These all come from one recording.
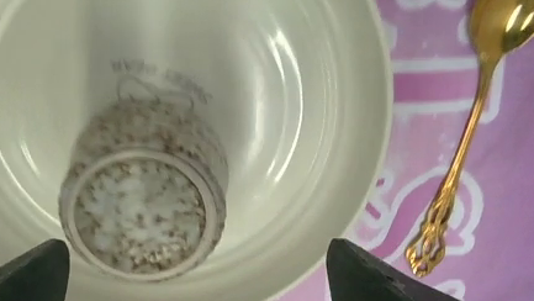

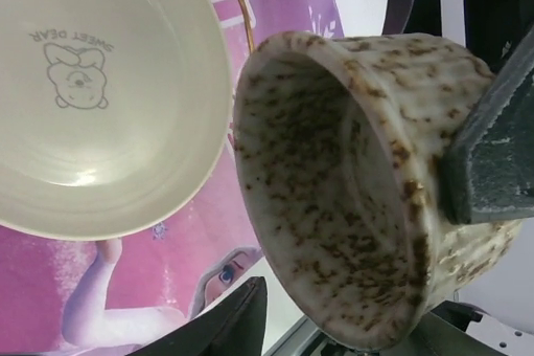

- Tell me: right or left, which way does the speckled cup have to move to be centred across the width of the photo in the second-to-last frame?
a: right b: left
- a
